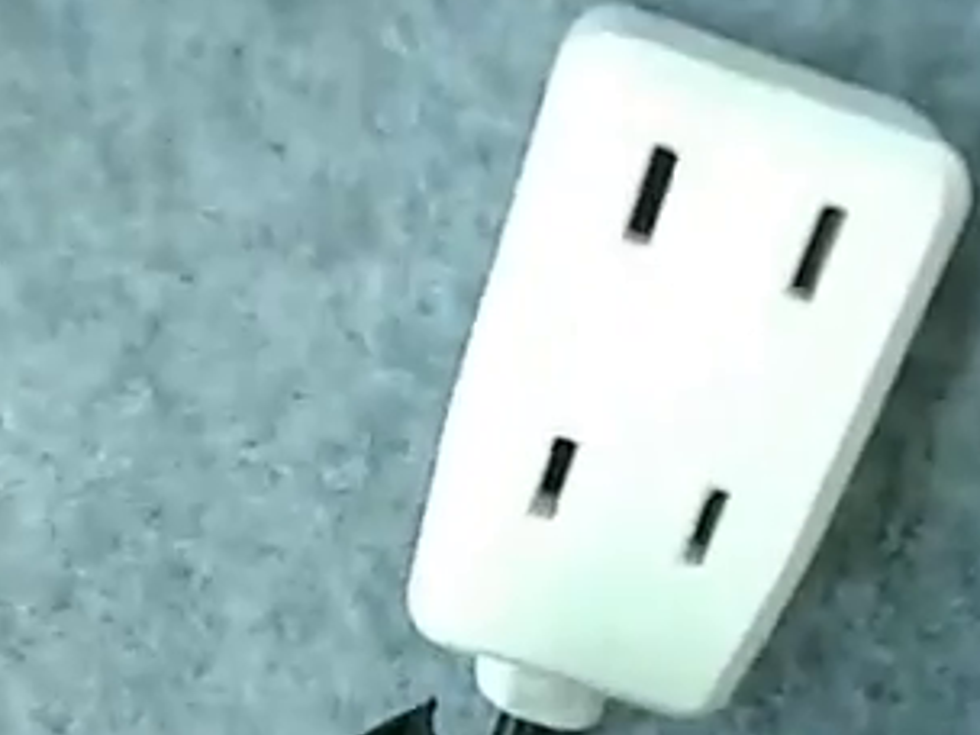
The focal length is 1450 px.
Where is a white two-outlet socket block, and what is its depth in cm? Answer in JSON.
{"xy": [688, 362], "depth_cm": 11.0}
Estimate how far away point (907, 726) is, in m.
0.137
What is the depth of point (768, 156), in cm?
10.4
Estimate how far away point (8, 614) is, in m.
0.140
